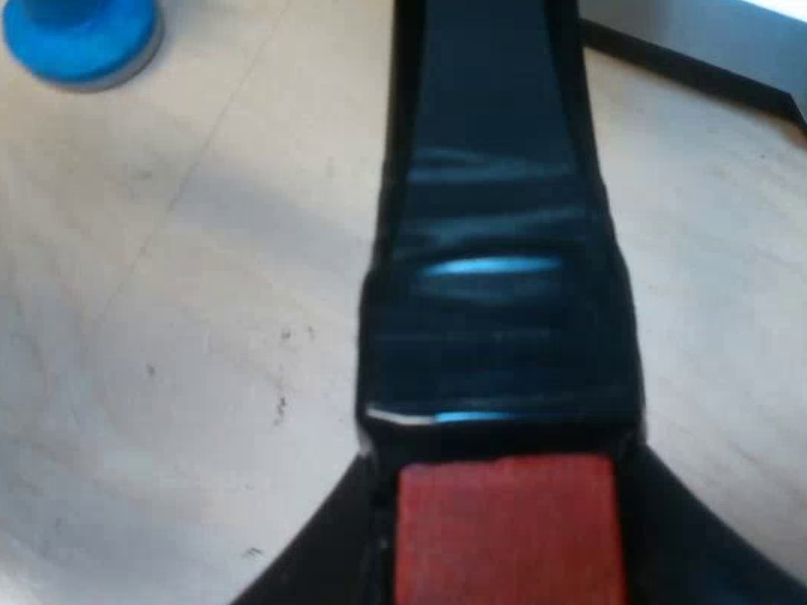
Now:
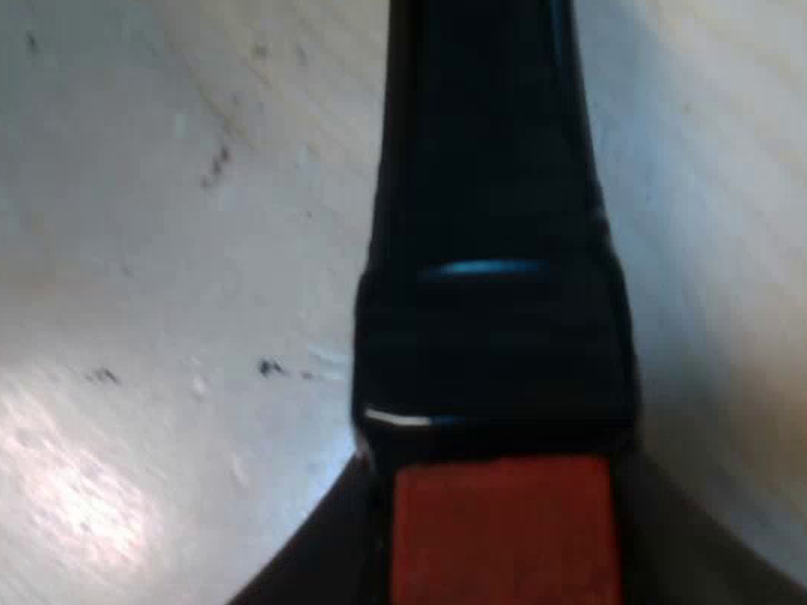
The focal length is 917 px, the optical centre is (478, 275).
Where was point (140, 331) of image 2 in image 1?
[266, 520]
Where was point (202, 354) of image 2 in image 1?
hidden
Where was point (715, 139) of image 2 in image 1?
hidden
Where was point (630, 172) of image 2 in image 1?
hidden
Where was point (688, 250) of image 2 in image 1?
hidden
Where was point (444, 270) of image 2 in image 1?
moved
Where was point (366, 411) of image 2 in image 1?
on the gripper
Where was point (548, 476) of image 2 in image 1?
moved
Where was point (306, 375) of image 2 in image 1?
hidden
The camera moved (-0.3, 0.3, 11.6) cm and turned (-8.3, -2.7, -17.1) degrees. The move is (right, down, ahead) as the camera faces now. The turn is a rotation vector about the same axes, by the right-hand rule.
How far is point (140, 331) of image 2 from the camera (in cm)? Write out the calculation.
In image 1: (266, 520)
Lens distortion: small
Corrected for the turn = (266, 520) rotated by (8.3, 2.7, 17.1) degrees = (274, 318)
Disparity in x = 274 - 140 = 134 px
Pixels from centre = 274 - 478 = -204 px
Depth = (focal length × move right - pixels from centre × move ahead) / disparity = (917 × (-0.3) - (-204) × 11.6) / 134 = (-275.1 - (-2366.4)) / 134 = 2091.3 / 134 = 15.6 cm
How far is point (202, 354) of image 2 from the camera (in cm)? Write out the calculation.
In image 1: hidden, so can't triangulate
Estimated depth ≈ 15.9 cm
